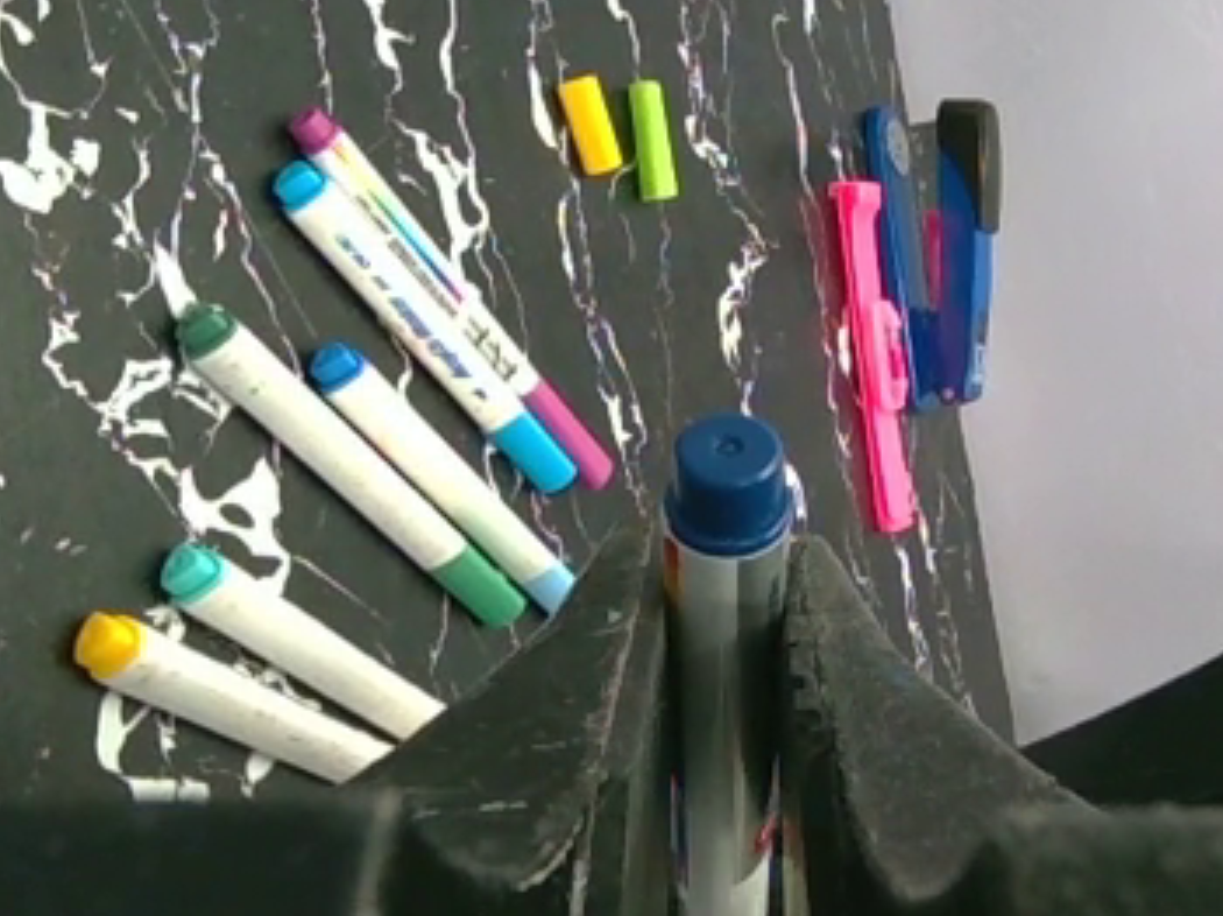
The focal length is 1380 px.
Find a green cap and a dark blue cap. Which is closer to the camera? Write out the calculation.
Green cap: pixel (469, 578), depth ≈ 35.3 cm
Dark blue cap: pixel (725, 501), depth ≈ 10.9 cm
Comparison: 10.9 < 35.3
Closer: dark blue cap
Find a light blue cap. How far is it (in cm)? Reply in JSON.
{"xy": [525, 438], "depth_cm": 38.1}
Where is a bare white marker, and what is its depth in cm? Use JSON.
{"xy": [134, 659], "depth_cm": 26.0}
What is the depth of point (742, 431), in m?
0.113
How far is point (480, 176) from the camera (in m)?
0.395
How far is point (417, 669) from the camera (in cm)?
34.4
